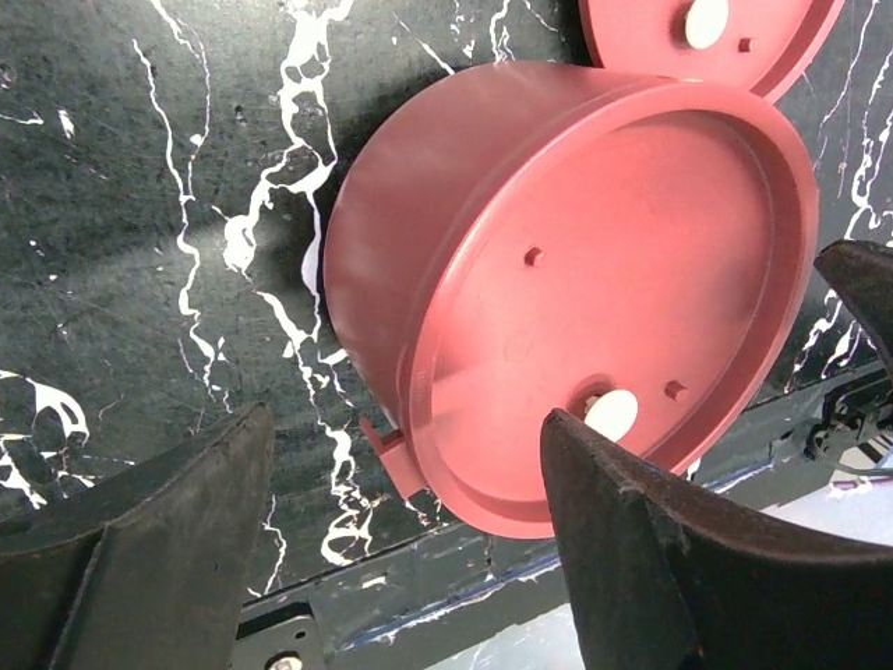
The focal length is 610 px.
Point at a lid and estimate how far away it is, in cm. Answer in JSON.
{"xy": [614, 296], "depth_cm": 17.8}
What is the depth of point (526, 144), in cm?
13.9
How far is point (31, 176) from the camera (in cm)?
18.1
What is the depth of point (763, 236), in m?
0.192
